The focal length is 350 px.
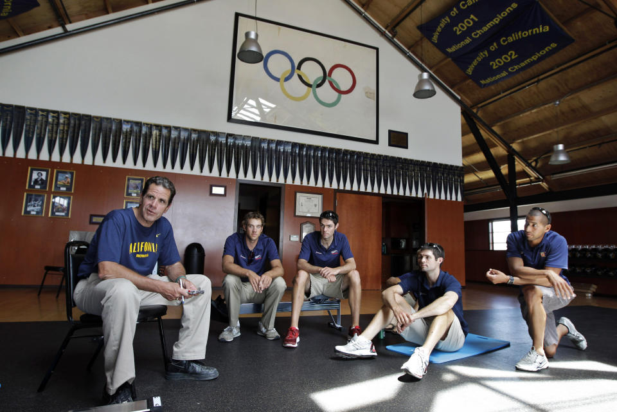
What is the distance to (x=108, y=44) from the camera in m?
5.73

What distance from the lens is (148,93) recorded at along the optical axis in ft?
19.1

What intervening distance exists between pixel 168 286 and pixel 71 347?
1.33 metres

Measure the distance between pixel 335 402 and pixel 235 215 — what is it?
15.4 feet

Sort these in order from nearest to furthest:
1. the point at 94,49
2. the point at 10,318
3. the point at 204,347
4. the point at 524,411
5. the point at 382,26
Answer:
the point at 524,411 → the point at 204,347 → the point at 10,318 → the point at 94,49 → the point at 382,26

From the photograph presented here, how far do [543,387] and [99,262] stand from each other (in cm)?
245

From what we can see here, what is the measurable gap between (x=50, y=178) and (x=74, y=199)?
45cm

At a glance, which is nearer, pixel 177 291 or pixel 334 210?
pixel 177 291

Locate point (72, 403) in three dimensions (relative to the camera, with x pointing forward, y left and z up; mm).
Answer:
(1562, 1055, -885)

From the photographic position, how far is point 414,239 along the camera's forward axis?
8586mm

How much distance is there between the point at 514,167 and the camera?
28.0 feet

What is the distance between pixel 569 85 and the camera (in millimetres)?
6895

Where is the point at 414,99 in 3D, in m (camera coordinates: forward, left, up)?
(7.76, -2.37, 2.37)

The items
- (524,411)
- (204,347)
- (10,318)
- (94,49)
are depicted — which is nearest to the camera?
(524,411)

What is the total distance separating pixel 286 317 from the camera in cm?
402

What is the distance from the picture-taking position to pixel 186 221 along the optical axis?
5812 millimetres

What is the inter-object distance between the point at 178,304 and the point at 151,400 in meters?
0.46

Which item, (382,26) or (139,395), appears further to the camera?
(382,26)

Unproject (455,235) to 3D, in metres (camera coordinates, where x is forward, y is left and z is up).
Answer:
(7.79, -3.28, -0.67)

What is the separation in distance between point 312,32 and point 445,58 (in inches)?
116

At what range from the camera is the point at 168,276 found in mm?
2117

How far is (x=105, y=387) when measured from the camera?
1.55 metres

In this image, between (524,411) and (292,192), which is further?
(292,192)
